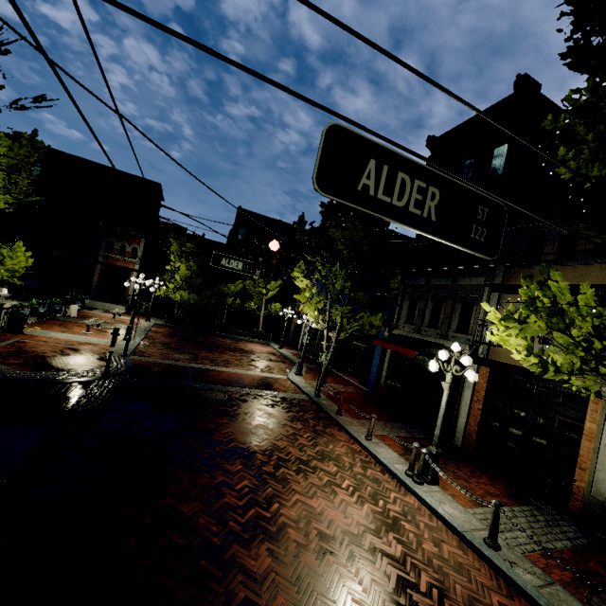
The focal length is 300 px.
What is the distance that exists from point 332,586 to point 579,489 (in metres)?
7.54

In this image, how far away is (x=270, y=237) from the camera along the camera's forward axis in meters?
6.42

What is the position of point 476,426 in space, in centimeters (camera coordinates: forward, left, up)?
(1098, -629, -448)

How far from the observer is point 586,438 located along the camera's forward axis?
815cm

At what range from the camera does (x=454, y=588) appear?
4832 mm

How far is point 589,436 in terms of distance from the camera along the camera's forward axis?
8102mm

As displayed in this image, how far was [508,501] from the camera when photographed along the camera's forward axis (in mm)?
7871

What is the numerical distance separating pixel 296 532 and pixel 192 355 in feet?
42.9

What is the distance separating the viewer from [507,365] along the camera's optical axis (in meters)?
10.2

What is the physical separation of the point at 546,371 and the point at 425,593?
392 centimetres

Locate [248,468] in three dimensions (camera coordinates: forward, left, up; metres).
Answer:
(6.94, 1.25, -3.79)

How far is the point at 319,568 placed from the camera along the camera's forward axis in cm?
464

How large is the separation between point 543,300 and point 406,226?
4.50 metres

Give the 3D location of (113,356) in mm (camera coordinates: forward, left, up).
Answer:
(12836, 8043, -2266)

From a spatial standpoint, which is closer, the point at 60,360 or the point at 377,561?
the point at 377,561

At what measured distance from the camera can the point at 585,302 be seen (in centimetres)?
641

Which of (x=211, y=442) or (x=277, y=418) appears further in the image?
(x=277, y=418)

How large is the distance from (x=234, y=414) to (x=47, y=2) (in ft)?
411

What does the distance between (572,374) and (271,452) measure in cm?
659

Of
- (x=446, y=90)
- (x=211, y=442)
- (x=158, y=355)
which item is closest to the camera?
(x=446, y=90)

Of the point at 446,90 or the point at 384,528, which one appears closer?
the point at 446,90

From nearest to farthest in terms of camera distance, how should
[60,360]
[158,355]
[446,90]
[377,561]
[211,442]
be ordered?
1. [446,90]
2. [377,561]
3. [211,442]
4. [60,360]
5. [158,355]

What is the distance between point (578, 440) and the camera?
8.52m
